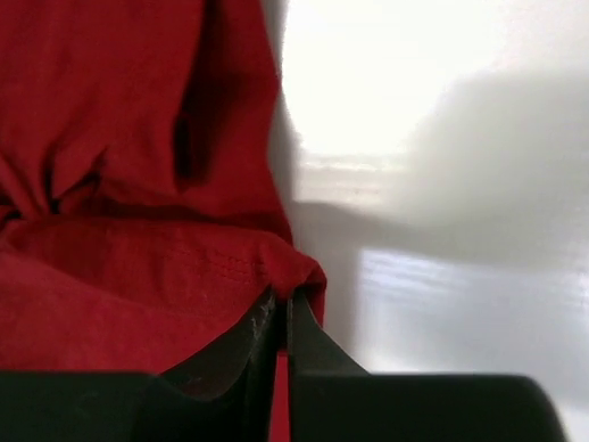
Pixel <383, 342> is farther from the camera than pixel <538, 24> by 59mm.
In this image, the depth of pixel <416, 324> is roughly 165mm.
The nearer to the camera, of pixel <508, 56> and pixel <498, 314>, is pixel <508, 56>.
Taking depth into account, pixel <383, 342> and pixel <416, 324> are 17mm apart.
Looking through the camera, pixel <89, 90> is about 179mm away.
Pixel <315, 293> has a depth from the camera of 156mm.
